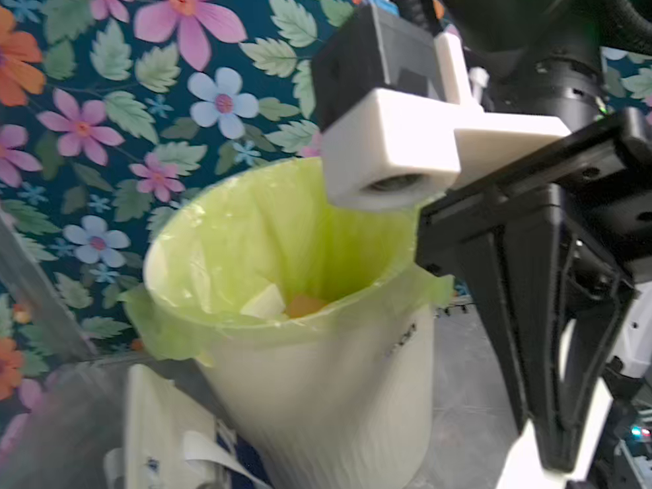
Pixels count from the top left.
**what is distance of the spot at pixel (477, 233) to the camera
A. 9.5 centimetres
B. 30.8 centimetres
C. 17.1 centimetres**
C

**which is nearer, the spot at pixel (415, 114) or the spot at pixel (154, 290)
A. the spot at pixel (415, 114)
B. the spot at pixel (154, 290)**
A

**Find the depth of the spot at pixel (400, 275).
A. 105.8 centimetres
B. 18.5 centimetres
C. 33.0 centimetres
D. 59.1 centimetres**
C

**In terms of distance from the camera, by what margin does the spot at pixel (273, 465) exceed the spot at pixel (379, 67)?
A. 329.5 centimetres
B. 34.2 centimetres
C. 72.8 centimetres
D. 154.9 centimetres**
B

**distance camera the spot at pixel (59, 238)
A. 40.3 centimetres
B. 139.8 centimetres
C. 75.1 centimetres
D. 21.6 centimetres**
C

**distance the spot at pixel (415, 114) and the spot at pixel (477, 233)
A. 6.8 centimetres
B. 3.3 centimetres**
A

